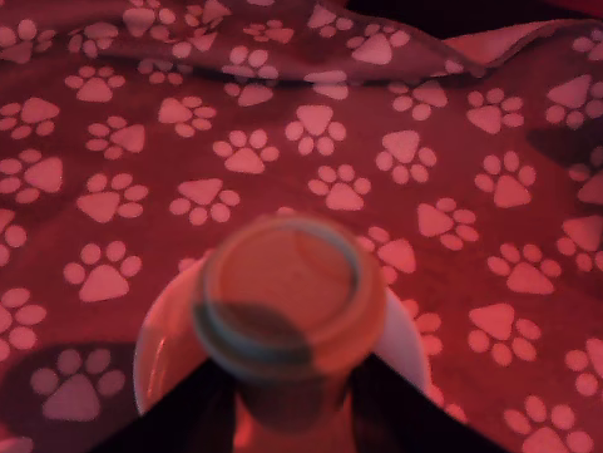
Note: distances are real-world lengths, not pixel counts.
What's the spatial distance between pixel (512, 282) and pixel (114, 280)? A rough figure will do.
7 inches

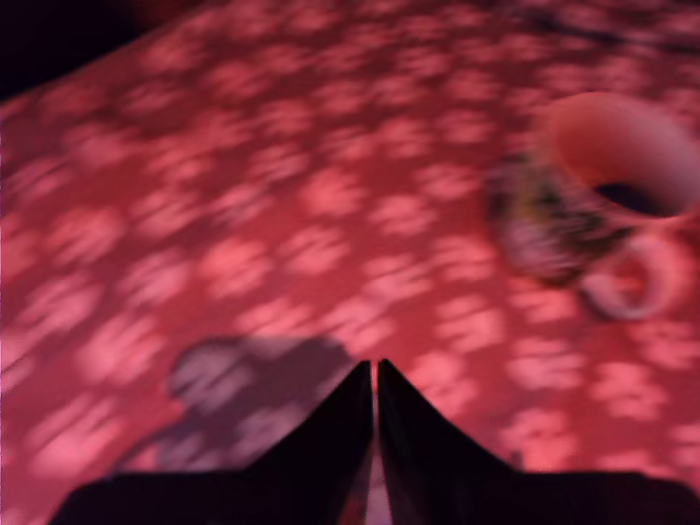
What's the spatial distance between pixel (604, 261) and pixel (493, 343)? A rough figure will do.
3 inches

